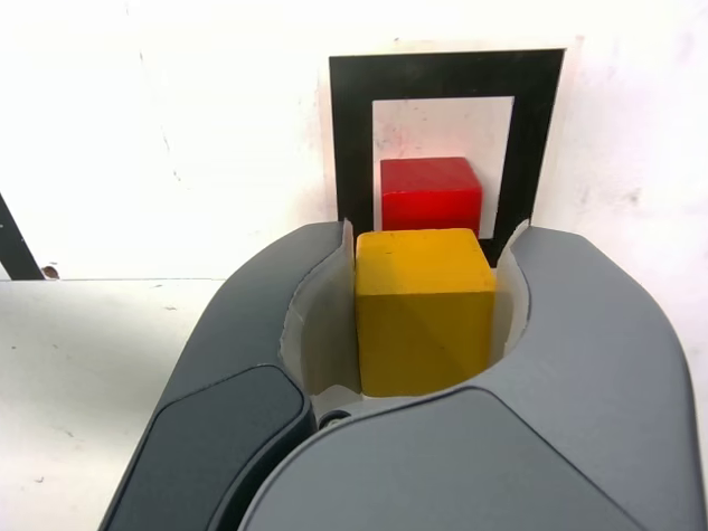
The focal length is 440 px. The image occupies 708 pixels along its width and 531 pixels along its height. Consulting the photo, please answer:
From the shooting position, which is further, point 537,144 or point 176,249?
point 176,249

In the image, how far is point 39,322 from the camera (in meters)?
0.262

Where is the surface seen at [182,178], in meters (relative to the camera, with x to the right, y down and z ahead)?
(-0.083, -0.042, 0.211)

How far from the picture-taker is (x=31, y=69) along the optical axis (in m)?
0.186

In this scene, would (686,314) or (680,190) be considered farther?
(686,314)

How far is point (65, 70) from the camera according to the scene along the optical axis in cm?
18.6

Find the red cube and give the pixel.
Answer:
(432, 193)

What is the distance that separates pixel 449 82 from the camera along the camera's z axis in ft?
0.609

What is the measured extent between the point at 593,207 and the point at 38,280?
0.989 feet

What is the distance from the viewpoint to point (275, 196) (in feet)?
0.705

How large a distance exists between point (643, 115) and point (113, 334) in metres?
0.305

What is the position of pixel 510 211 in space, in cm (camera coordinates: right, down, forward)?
(7.8, -2.7, 21.7)

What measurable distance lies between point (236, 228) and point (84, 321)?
121 millimetres

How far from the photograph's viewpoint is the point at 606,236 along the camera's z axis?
8.78 inches

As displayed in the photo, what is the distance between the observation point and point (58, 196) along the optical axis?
21.7 cm

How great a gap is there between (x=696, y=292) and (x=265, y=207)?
0.781 ft

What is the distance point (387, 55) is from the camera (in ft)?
0.593

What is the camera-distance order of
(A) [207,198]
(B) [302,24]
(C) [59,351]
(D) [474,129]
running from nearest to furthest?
(B) [302,24] → (D) [474,129] → (A) [207,198] → (C) [59,351]
